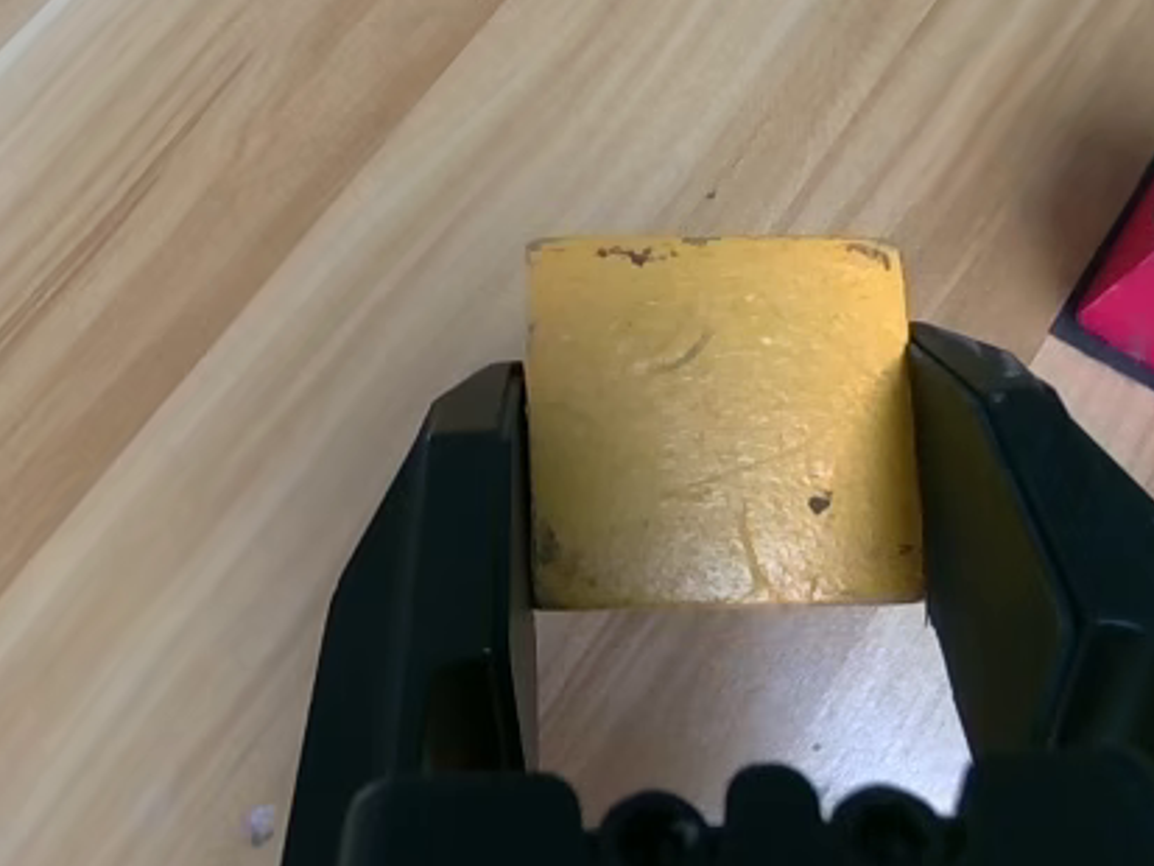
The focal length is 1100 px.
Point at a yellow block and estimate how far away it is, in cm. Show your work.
Pixel: (722, 420)
Edges: (717, 240), (726, 605)
Size in the image = √((726 − 717)² + (605 − 240)²) = 365 px
Real size ≈ 3.7 cm
Distance = focal length × real size / size in the image = 1100 × 3.7 / 365 = 11.2 cm
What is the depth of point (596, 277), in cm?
11.3
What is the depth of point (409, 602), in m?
0.08
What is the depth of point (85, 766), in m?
0.20
